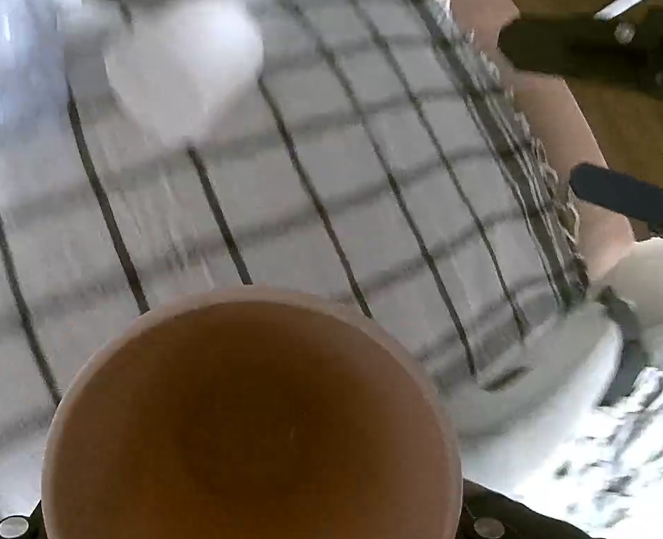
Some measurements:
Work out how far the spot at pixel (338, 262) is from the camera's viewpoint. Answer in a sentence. Seen from the camera, the spot at pixel (338, 262) lies at a depth of 248 millimeters.
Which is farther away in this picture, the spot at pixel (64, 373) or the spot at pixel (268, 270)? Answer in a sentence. For the spot at pixel (64, 373) versus the spot at pixel (268, 270), the deeper object is the spot at pixel (268, 270).
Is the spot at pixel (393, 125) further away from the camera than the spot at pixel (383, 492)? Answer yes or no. Yes.
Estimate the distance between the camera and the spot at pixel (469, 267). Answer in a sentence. The scene depth at the spot at pixel (469, 267) is 290 millimeters.
